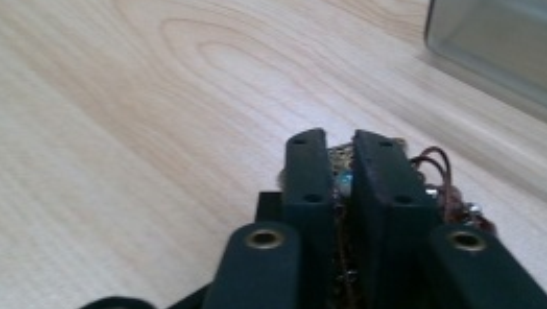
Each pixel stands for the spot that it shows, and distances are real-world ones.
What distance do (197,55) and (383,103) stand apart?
68mm

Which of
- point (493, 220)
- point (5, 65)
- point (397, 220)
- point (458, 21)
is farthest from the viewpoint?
point (5, 65)

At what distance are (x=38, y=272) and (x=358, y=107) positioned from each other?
10.2cm

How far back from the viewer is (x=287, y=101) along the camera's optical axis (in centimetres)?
14.7

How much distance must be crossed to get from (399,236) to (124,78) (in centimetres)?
12.1

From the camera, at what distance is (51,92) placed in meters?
0.161

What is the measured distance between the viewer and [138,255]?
122mm

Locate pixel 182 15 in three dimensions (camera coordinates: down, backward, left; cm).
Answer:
(-5.4, -17.7, 3.5)

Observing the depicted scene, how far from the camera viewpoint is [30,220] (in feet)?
0.435

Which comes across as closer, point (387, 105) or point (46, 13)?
point (387, 105)

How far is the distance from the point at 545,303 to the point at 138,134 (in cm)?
12.1

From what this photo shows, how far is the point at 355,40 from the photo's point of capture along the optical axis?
0.527 feet

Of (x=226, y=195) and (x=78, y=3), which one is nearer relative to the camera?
(x=226, y=195)

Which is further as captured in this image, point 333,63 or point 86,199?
point 333,63

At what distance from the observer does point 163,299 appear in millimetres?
114

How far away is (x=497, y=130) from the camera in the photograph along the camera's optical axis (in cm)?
13.3

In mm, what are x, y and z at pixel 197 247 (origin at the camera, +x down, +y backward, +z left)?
(25, -121, 20)

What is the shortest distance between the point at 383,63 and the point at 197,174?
72mm

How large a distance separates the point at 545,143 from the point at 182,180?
0.107 metres

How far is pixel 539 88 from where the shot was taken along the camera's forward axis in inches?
5.50

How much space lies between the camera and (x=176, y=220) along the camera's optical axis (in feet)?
0.416

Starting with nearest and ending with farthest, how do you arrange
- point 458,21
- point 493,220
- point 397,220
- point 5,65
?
point 397,220 → point 493,220 → point 458,21 → point 5,65

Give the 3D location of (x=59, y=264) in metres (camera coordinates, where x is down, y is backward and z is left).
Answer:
(0.029, -0.124, 0.056)
